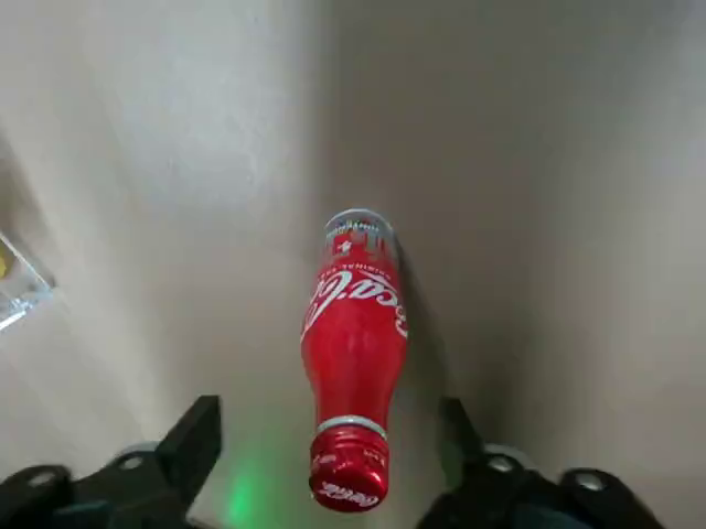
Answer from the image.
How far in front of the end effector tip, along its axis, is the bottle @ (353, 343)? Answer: 3.2 centimeters
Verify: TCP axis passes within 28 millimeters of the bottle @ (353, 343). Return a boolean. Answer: true
